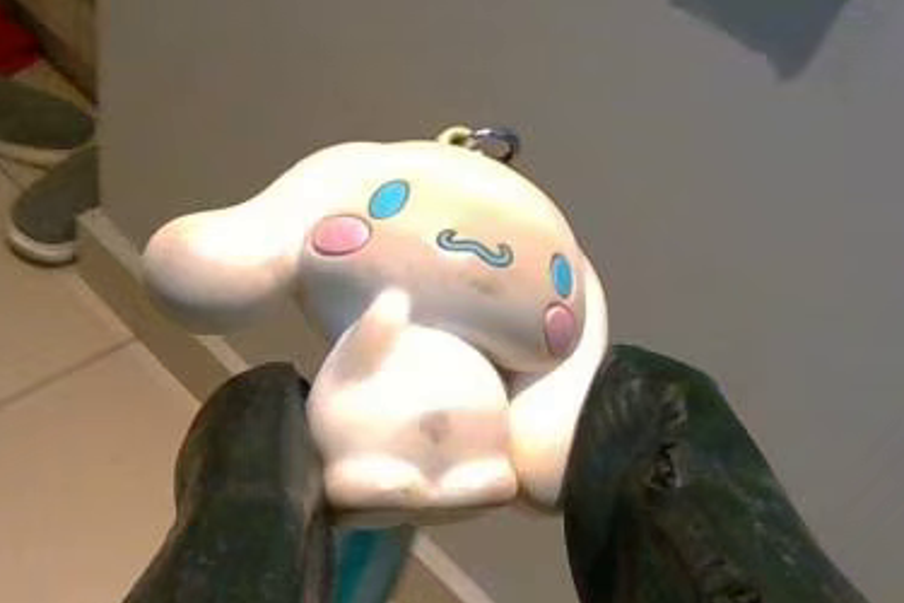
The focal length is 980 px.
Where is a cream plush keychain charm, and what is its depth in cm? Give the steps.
Pixel: (447, 280)
Edges: (287, 171), (559, 490)
Apparent size = √((559 - 287)² + (490 - 171)²) = 419 px
Real size ≈ 4.2 cm
Distance from the camera = focal length · real size / apparent size = 980 · 4.2 / 419 = 9.8 cm
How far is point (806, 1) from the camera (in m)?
0.433
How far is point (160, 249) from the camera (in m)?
0.099
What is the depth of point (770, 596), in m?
0.062
